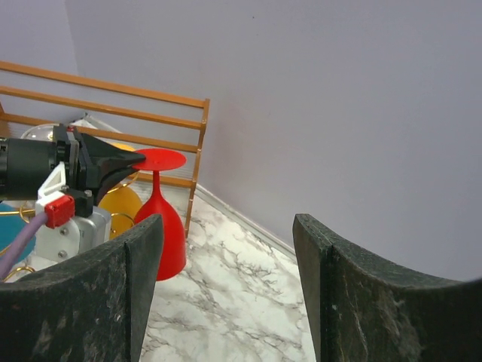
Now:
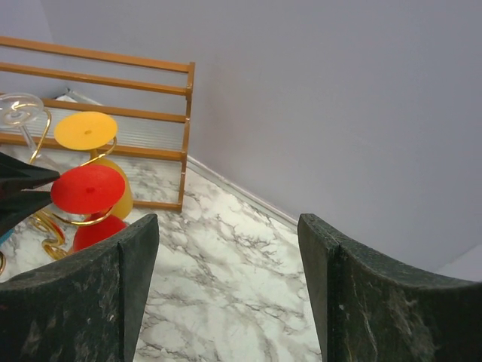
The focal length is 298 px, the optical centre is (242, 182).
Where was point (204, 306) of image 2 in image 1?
[205, 332]
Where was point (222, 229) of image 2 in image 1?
[225, 256]
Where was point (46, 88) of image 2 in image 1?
[65, 113]
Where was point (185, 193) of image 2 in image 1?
[192, 219]
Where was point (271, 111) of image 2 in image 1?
[278, 147]
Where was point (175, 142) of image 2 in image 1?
[186, 171]
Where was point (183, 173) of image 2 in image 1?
[191, 199]
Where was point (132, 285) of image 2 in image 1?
on the gripper
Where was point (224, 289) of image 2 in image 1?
[224, 316]
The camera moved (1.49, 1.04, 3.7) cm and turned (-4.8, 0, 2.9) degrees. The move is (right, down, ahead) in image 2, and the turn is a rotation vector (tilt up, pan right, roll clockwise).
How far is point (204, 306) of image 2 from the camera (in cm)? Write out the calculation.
Match in image 1: (205, 332)
Lens distortion: small
With the camera's turn undone = (205, 332) rotated by (4.8, 0, -2.9) degrees = (213, 304)
Parallax in x = 213 − 204 = 9 px, too small to triangulate
Estimated depth ≈ 60.3 cm
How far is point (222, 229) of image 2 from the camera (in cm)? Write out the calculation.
Match in image 1: (225, 256)
Lens distortion: small
With the camera's turn undone = (225, 256) rotated by (4.8, 0, -2.9) degrees = (228, 231)
Parallax in x = 228 − 222 = 6 px, too small to triangulate
Estimated depth ≈ 73.1 cm
